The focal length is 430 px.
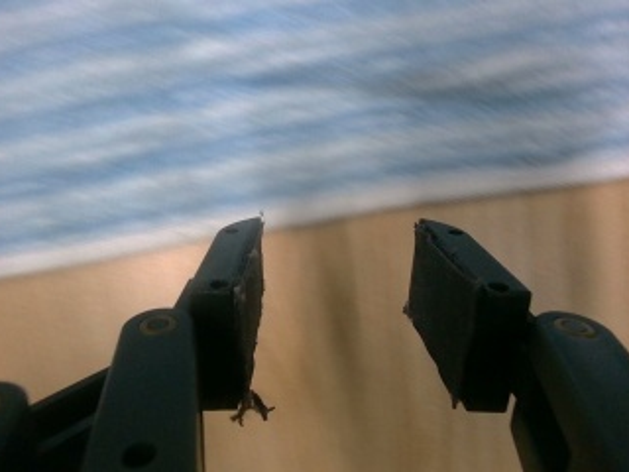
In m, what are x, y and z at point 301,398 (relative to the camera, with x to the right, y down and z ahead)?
(-0.005, 0.058, 0.152)

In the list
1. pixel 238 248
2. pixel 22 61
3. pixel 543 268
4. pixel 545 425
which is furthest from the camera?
pixel 543 268

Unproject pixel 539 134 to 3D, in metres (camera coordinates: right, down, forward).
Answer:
(0.073, -0.033, 0.141)

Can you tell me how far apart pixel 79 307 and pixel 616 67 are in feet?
0.631

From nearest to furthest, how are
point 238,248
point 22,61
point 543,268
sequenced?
point 238,248 → point 22,61 → point 543,268

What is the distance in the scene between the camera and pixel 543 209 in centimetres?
14.5

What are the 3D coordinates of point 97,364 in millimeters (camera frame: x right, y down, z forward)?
(-76, 45, 146)

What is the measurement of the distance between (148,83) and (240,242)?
7.4 centimetres

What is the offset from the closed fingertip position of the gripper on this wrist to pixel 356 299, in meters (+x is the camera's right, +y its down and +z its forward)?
(0.010, 0.015, 0.035)

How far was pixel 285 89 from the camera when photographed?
13.4cm

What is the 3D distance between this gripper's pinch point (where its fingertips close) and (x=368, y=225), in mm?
35

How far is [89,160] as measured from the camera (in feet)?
0.441

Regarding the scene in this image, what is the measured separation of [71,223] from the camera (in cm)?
13.8

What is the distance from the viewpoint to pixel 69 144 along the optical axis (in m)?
0.133

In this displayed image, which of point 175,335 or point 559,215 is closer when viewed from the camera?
point 175,335

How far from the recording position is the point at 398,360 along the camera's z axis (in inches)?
5.97

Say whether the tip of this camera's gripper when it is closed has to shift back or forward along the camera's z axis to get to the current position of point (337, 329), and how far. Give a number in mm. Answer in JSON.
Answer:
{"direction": "forward", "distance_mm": 36}

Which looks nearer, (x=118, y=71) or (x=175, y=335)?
(x=175, y=335)

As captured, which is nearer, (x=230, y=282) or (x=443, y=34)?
(x=230, y=282)

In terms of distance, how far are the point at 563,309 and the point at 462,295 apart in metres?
0.097

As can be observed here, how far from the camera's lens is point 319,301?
0.147 metres

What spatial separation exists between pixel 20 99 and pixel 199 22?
62 millimetres

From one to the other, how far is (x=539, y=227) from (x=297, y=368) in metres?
0.096

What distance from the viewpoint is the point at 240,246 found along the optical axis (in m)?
0.089

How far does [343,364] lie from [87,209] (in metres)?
0.101

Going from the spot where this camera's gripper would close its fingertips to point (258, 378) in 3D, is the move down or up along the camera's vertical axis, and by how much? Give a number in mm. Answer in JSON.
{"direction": "down", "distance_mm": 44}

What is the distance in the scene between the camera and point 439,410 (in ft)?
0.511
